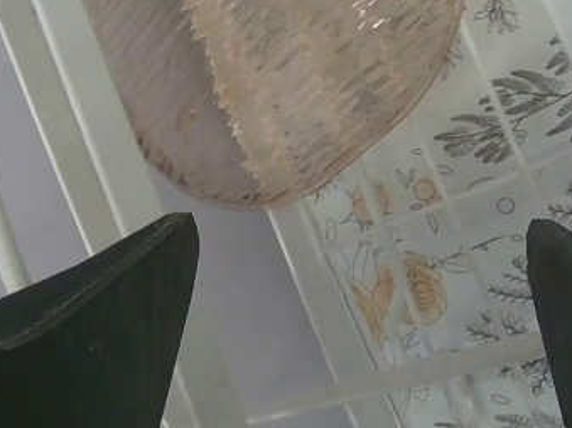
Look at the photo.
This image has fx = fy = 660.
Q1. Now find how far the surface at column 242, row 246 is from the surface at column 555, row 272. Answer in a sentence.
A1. The distance separating the surface at column 555, row 272 and the surface at column 242, row 246 is roughly 20.1 cm.

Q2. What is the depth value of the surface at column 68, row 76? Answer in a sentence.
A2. The distance between the lens and the surface at column 68, row 76 is 17.9 cm.

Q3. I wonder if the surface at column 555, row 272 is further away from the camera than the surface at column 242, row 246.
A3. no

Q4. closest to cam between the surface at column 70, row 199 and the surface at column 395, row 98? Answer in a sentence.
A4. Of the surface at column 70, row 199 and the surface at column 395, row 98, the one in front from the camera's view is the surface at column 395, row 98.

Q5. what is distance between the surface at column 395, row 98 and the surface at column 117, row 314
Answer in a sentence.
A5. The distance separating the surface at column 395, row 98 and the surface at column 117, row 314 is roughly 10.1 cm.

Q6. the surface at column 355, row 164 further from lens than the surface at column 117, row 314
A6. yes

